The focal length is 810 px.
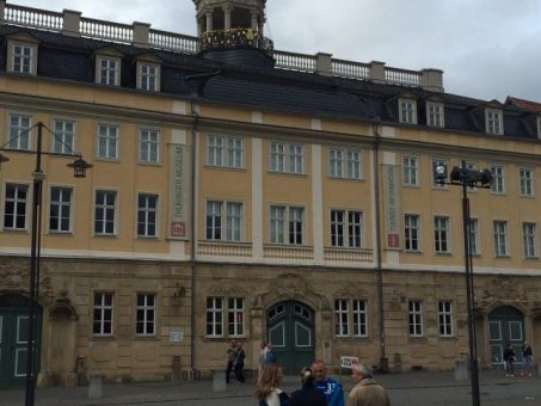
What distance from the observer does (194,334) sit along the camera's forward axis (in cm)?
3161

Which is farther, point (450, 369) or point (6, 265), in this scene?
point (450, 369)

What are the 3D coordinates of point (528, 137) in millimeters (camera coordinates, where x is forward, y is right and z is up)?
(42109, 13163, 3329)

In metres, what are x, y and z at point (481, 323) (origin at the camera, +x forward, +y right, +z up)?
(38.24, 9.83, -5.59)

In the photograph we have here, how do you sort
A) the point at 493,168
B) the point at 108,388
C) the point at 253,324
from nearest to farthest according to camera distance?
the point at 108,388, the point at 253,324, the point at 493,168

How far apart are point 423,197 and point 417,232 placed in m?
1.71

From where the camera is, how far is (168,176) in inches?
1268

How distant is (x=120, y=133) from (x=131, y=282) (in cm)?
593

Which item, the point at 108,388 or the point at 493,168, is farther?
the point at 493,168

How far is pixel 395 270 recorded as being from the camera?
3644cm

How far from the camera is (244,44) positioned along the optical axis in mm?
44151

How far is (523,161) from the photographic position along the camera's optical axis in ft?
136

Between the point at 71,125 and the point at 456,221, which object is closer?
the point at 71,125

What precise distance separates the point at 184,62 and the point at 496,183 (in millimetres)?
16563

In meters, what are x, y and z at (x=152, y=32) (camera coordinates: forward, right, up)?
(42.07, -6.21, 8.95)

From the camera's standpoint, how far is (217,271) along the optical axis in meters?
32.5

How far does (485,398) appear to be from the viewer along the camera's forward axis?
2446cm

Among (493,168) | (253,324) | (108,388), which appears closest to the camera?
(108,388)

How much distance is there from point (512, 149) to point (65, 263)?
23.4 m

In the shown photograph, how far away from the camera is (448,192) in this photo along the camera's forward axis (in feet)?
128

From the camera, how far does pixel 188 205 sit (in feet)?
106

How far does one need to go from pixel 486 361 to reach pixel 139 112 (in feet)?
64.5

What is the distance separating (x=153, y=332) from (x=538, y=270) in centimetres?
2004
